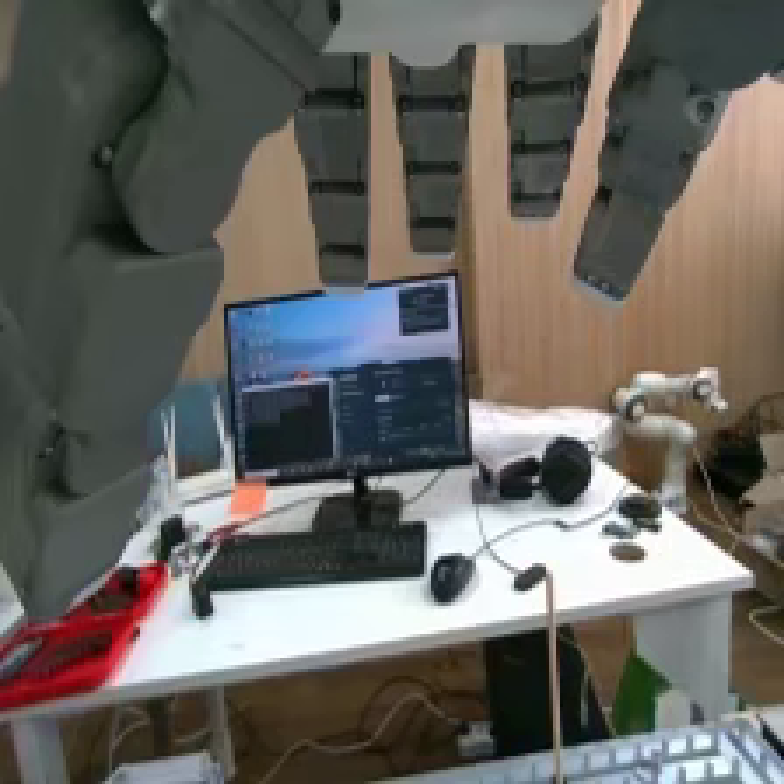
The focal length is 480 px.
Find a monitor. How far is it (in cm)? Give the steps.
Pixel: (372, 383)
Endpoints: (234, 406), (464, 386)
Apparent span = sqrt((464 - 234)^2 + (406 - 386)^2) = 231 px
True span: about 53.2 cm
Distance = focal length * true span / apparent span = 480 * 53.2 / 231 = 110.5 cm
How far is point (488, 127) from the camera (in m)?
2.56
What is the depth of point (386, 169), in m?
2.73
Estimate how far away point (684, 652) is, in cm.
77.7
